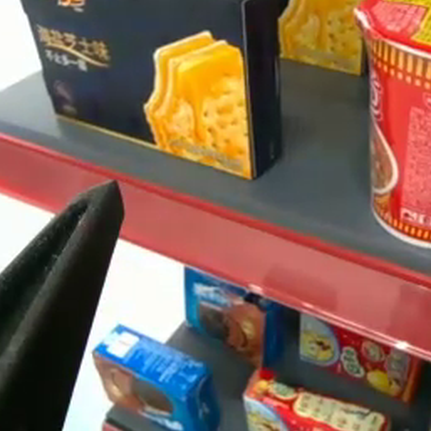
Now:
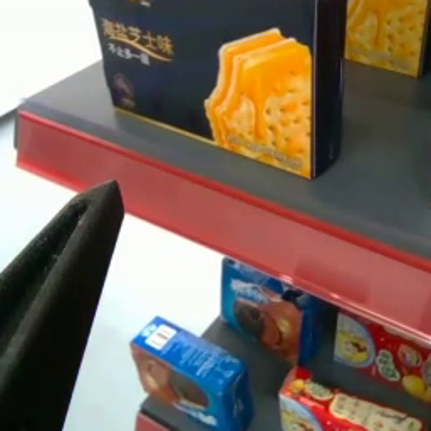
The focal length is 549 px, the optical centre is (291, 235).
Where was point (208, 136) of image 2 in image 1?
[150, 140]
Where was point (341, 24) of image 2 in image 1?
[272, 25]
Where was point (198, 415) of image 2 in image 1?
[164, 421]
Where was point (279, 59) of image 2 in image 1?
[212, 62]
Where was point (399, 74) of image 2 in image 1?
[343, 73]
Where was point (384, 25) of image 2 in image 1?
[325, 25]
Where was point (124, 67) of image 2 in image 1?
[63, 74]
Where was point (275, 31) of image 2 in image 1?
[206, 33]
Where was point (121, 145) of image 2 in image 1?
[65, 152]
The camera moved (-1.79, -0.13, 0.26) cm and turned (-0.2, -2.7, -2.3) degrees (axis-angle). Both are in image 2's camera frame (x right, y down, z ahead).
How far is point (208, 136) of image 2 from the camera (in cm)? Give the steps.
In image 1: (150, 140)
Lens distortion: small
Without the rotation = (150, 140) rotated by (0.2, 2.7, 2.3) degrees = (181, 134)
Parallax in x = 181 − 208 = -27 px
Pixels from centre = 181 − 291 = -110 px
Depth = (focal length × move right − pixels from centre × move ahead) / parallax = (549 × (-1.79) − (-110) × 0.26) / (-27) = (-982.71 − (-28.6)) / (-27) = -954.11 / (-27) = 35.3 cm
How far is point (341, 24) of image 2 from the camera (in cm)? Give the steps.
In image 1: (272, 25)
Lens distortion: small
Without the rotation = (272, 25) rotated by (0.2, 2.7, 2.3) degrees = (306, 23)
Parallax in x = 306 − 341 = -35 px
Pixels from centre = 306 − 291 = 15 px
Depth = (focal length × move right − pixels from centre × move ahead) / parallax = (549 × (-1.79) − 15 × 0.26) / (-35) = (-982.71 − 3.9) / (-35) = -986.61 / (-35) = 28.2 cm
